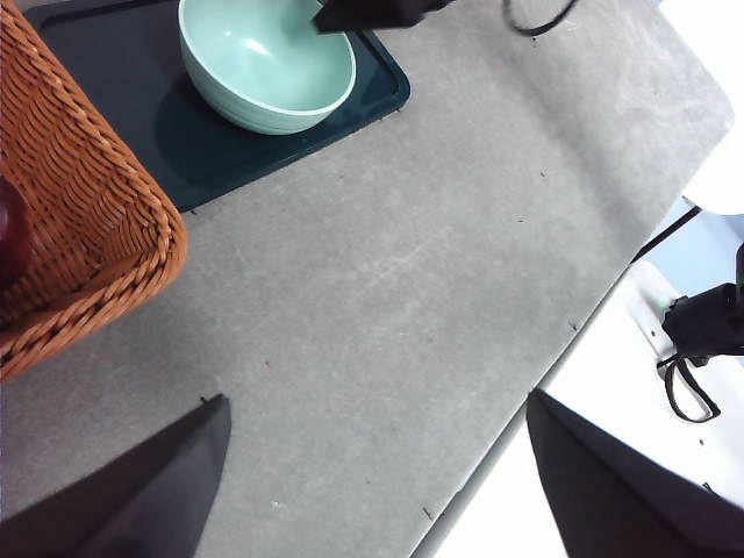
> In the wrist camera's image, what's the vertical gap between the bowl at pixel (274, 76) and the gripper's pointing direction? Say it as you would aloud.
three inches up
> To reach the dark tray at pixel (117, 47), how far do I go left or right, up or down, forward or back? Say it as you would aloud.
seven inches left, then four inches up, then twelve inches forward
> If the end effector travels 2.8 inches straight along where it's pointed, does it stop short of the basket at pixel (109, 233)? (yes/no)
yes
> Give the horizontal offset in the image from the fingertips to the basket at pixel (109, 233). Say it as you would aloud.
six inches left
> From the jaws, how far left or right is the bowl at pixel (274, 76)? Say it as you would aloud.
three inches left
